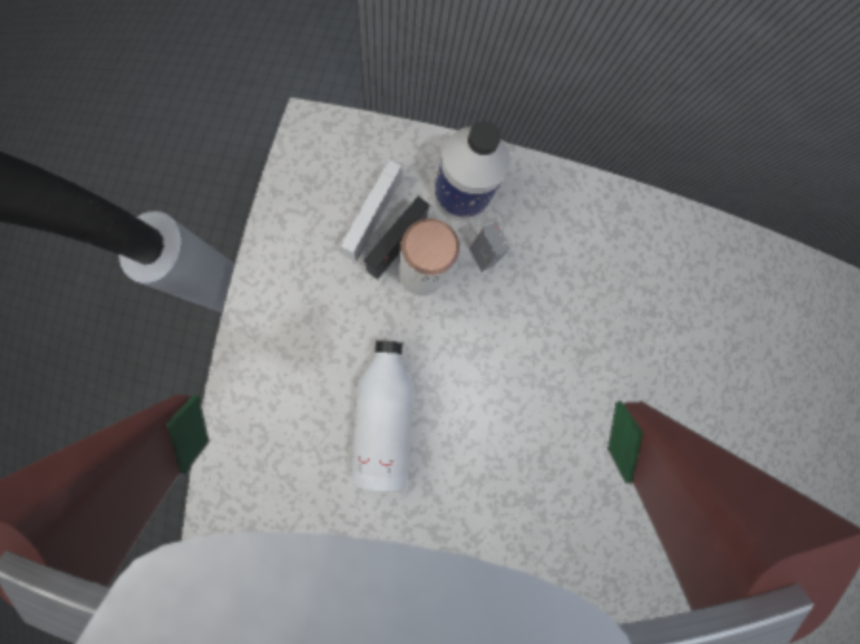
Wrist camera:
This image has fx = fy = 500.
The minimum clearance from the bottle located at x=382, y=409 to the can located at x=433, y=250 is 5.8 cm.
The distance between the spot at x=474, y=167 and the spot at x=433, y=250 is 9.2 cm.
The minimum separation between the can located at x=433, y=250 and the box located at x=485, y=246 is 3.7 cm.
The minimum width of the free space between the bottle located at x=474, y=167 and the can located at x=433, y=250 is 5.0 cm.
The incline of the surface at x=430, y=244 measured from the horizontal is 0°.
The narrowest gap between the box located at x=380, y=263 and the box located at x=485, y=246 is 6.0 cm.
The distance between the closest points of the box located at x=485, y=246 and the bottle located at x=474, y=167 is 3.0 cm.
